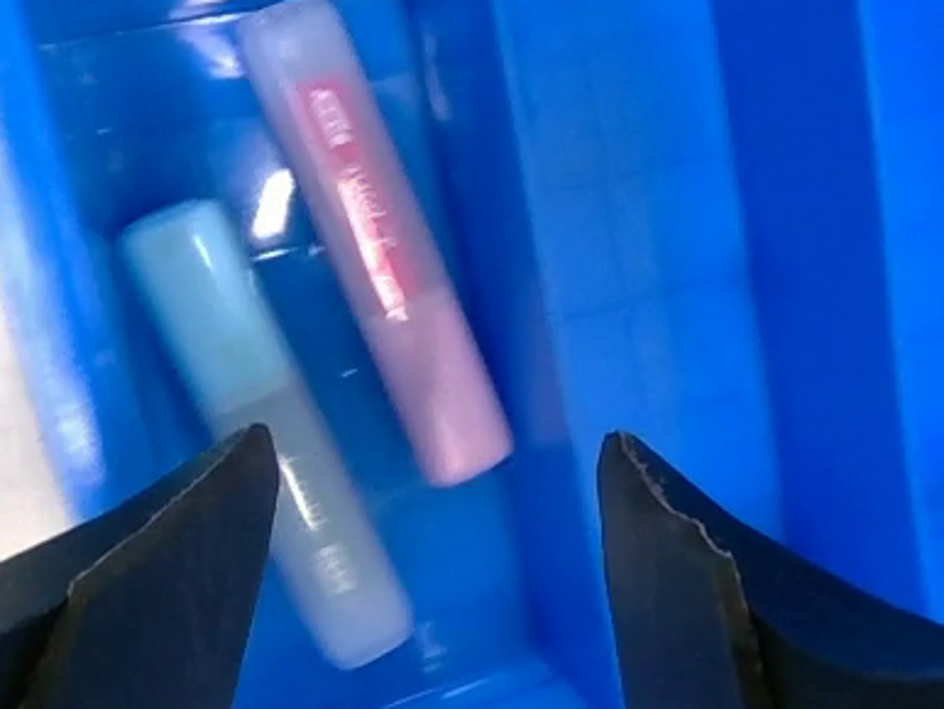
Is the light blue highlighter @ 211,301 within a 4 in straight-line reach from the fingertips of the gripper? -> yes
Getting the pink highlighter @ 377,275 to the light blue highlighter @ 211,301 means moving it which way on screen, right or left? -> left
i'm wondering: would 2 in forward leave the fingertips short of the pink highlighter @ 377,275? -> yes
